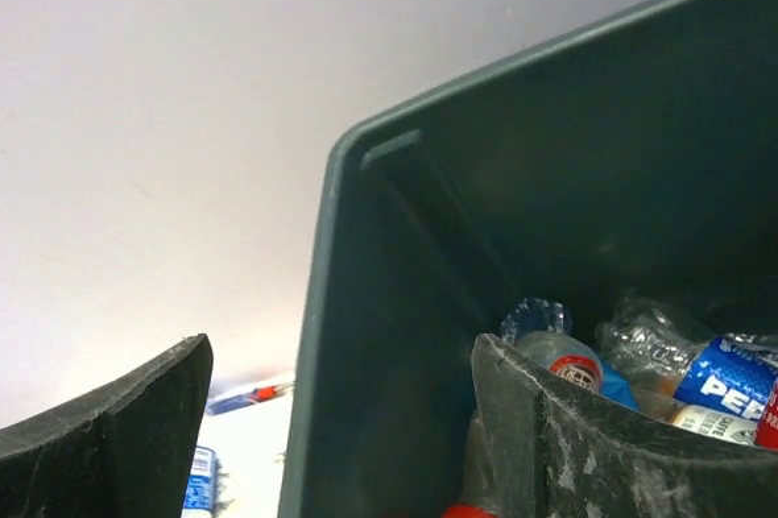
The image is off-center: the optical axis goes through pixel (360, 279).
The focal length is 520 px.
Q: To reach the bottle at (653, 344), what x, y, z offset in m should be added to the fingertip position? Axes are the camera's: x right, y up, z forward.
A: (0.195, -0.023, 0.182)
